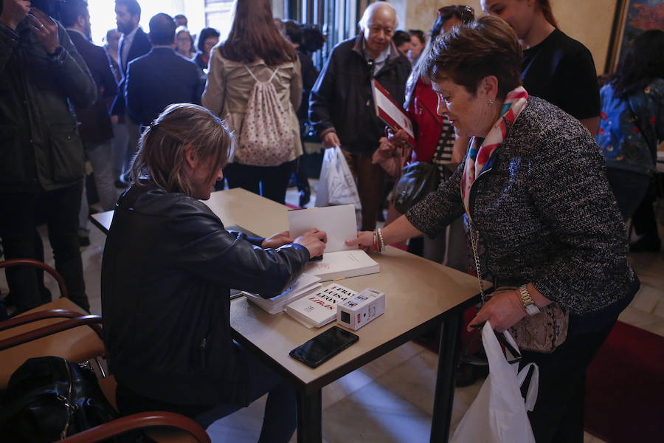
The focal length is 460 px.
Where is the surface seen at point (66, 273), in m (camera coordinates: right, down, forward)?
(-1.31, 0.26, 2.28)

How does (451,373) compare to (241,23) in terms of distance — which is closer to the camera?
(451,373)

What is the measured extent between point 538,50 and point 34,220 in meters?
2.29

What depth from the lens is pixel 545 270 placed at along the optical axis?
1115 mm

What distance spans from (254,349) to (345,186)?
1.63 meters

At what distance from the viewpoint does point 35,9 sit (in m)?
1.93

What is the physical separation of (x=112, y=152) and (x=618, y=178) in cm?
364

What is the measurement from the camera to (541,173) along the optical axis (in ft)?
3.47

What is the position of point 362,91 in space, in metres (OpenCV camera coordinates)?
(0.18, -0.78, 2.76)

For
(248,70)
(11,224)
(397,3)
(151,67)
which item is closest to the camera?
(11,224)

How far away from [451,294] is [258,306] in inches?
21.4

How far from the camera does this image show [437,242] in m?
2.41

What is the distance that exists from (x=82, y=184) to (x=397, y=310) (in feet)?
6.00

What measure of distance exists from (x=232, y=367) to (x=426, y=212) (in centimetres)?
78

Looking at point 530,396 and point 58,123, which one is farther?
point 58,123

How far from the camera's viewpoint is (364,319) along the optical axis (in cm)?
114

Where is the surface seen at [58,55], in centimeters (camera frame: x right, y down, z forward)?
(-115, -70, 194)

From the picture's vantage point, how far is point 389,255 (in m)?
1.59

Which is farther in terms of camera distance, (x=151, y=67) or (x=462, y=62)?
(x=151, y=67)

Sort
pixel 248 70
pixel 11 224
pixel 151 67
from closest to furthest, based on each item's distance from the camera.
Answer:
pixel 11 224 → pixel 248 70 → pixel 151 67

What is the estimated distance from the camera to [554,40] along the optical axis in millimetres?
1664

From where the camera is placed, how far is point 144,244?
3.41 feet

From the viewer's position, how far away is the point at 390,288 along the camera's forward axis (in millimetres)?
1354
